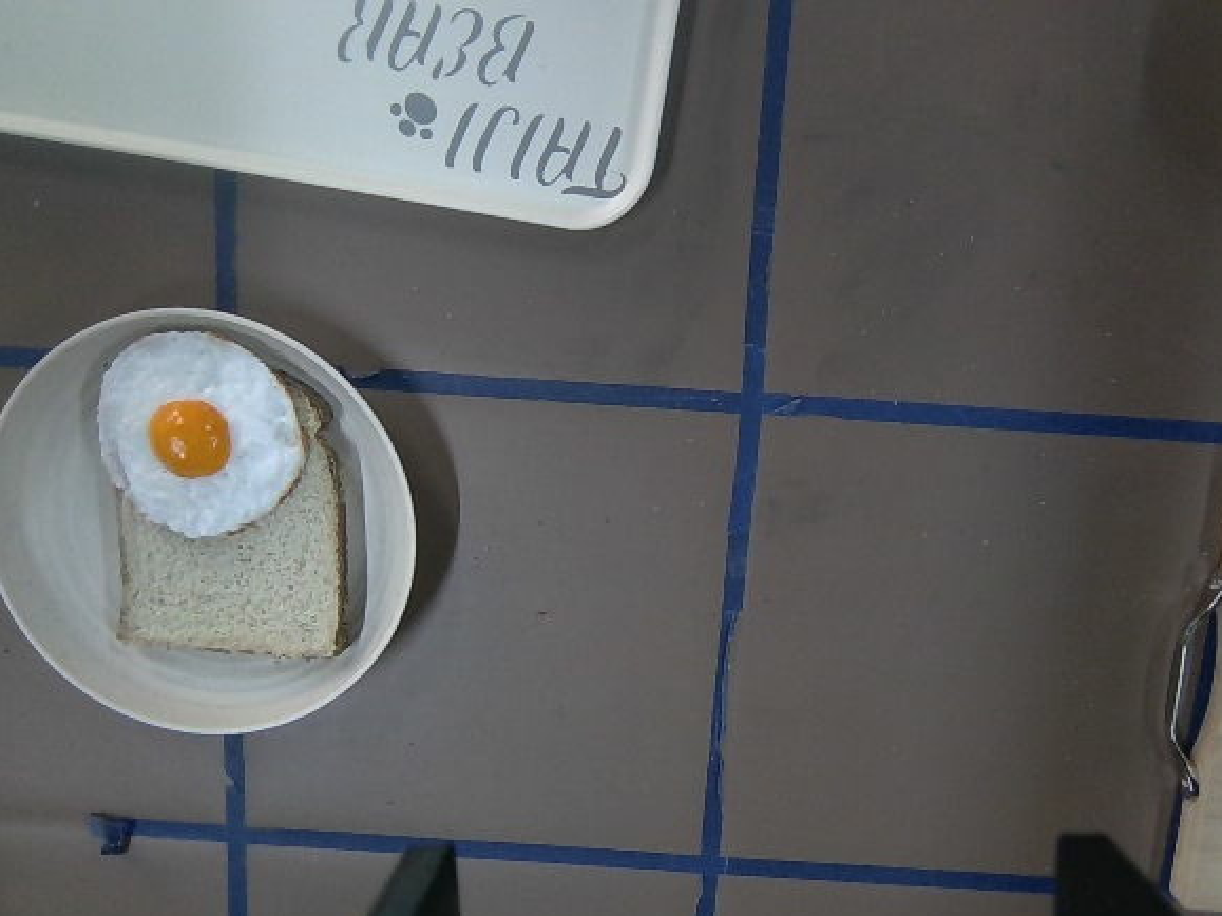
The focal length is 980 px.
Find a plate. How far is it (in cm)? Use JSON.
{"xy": [55, 501], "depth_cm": 46.2}
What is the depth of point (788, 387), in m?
0.46
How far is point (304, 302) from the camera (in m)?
0.45
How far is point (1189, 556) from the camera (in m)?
0.47
